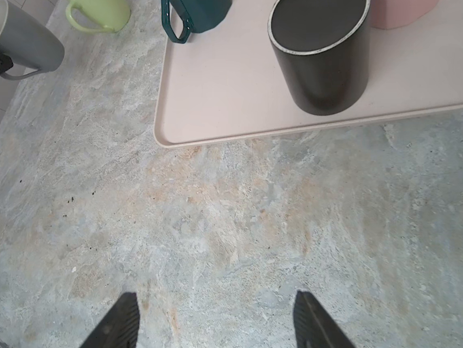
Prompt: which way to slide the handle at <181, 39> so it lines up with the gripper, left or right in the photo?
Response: right

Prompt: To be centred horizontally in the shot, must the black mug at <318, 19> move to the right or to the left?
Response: left

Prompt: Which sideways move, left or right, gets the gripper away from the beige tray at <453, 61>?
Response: left

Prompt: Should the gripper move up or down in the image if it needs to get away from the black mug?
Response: down

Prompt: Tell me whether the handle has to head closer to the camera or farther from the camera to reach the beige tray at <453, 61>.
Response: closer

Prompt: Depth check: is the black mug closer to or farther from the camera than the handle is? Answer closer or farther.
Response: closer

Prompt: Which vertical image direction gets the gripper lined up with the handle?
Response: up

